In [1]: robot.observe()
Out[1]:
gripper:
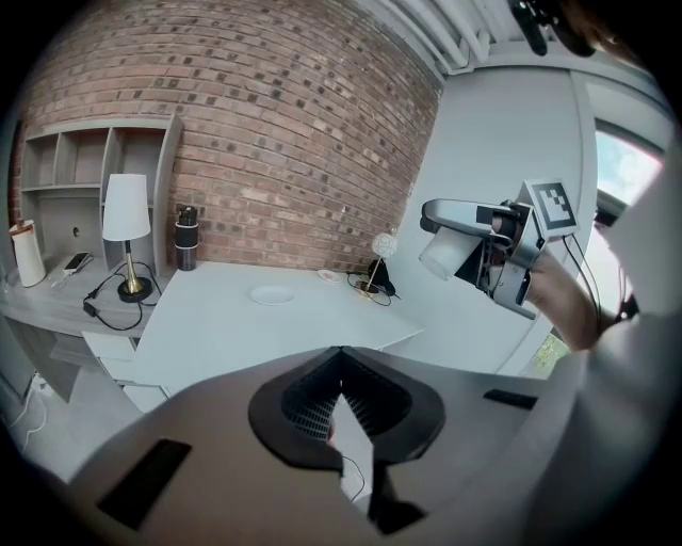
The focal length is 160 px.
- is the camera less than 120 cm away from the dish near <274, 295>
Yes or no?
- Yes.
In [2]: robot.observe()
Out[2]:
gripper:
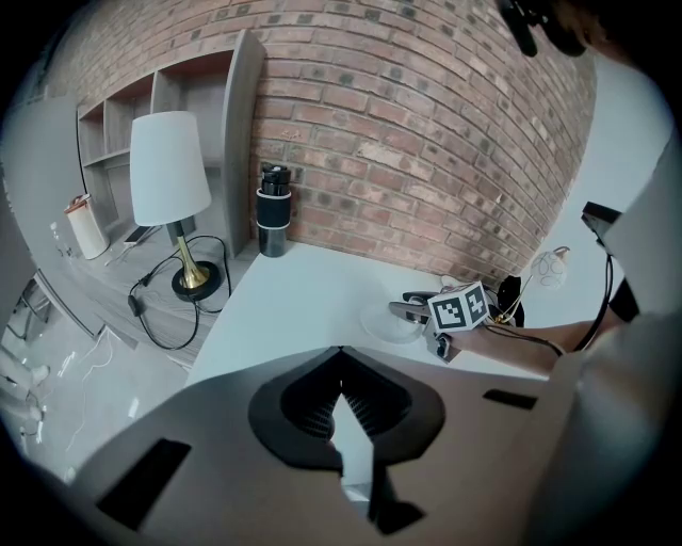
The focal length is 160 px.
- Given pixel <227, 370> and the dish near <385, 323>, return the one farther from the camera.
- The dish near <385, 323>.
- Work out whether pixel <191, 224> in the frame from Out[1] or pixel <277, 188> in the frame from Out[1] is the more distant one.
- Pixel <277, 188> in the frame from Out[1].
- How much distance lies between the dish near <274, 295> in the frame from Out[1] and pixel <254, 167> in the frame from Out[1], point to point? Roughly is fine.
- Approx. 56 cm.
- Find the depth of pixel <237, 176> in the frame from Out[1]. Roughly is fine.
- Approx. 56 cm.
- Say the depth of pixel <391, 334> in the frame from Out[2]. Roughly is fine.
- Approx. 36 cm.
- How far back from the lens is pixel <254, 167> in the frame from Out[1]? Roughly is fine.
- Approx. 58 cm.
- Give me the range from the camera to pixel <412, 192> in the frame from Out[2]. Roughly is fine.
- Approx. 45 cm.
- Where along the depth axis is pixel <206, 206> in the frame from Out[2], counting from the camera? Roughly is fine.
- Approx. 24 cm.
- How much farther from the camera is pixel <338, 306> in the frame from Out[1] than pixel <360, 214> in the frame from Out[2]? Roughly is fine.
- 20 cm.
